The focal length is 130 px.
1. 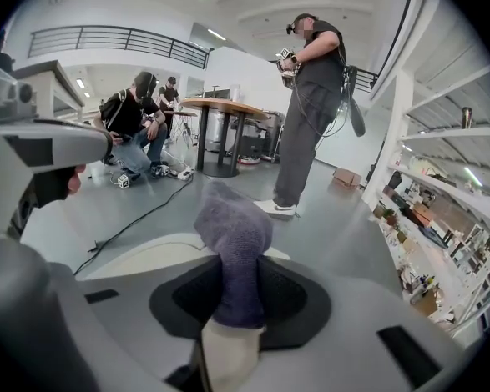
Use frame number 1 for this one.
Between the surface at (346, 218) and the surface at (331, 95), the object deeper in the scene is the surface at (346, 218).
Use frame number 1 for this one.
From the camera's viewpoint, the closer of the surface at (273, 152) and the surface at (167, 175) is the surface at (167, 175).
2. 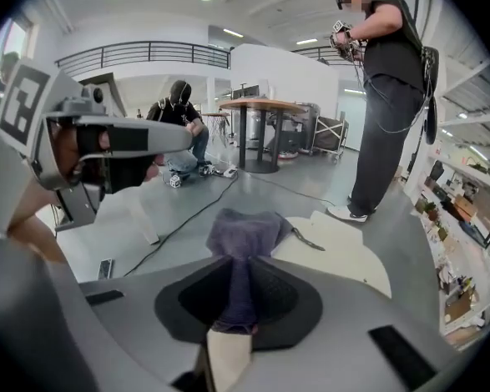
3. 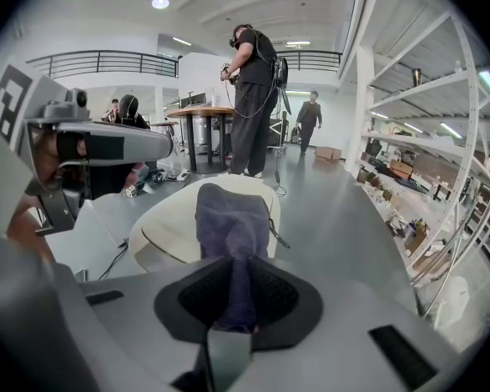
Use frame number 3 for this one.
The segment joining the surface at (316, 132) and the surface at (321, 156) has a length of 301.5 cm.
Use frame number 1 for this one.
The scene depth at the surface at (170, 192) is 90.7 cm.
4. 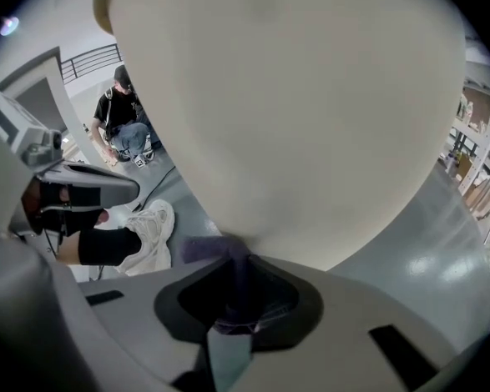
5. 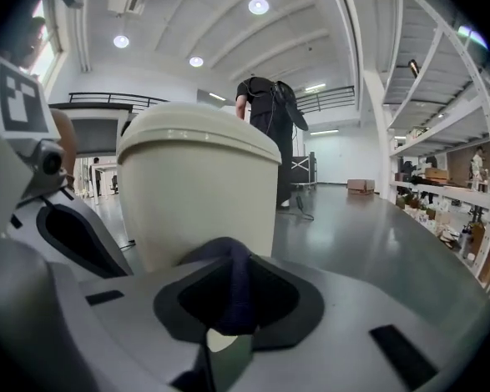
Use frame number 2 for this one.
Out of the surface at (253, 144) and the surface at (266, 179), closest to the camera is the surface at (266, 179).
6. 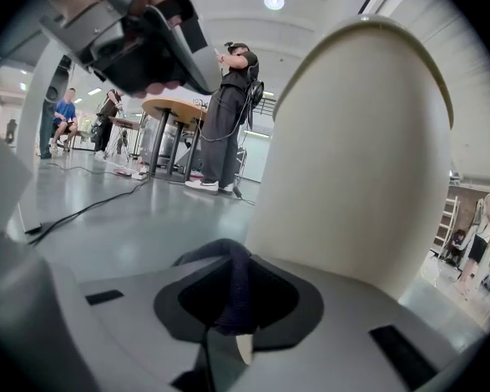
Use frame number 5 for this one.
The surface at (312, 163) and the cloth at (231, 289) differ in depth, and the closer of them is the cloth at (231, 289).
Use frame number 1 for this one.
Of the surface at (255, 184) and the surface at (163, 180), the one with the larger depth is the surface at (255, 184).
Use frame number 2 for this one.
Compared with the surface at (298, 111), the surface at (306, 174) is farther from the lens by 33.8 cm.
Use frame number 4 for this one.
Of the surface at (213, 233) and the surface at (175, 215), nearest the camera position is the surface at (213, 233).
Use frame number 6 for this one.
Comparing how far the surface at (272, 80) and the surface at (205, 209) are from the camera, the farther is the surface at (272, 80).
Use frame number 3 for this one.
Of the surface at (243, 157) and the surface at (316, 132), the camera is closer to the surface at (243, 157).
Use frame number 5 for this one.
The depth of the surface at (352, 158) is 405.4 cm.
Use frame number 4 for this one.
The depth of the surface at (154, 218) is 33.1 cm.
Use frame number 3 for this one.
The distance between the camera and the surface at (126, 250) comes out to 48.6 cm.
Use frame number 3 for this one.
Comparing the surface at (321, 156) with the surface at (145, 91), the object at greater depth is the surface at (145, 91).
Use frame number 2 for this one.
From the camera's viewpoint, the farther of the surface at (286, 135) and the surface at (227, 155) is the surface at (227, 155).
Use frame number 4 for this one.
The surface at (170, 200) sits 46.4 cm from the camera.
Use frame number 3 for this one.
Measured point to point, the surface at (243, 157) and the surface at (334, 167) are 209.1 cm apart.
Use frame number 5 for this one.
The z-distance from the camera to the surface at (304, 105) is 401.8 cm.
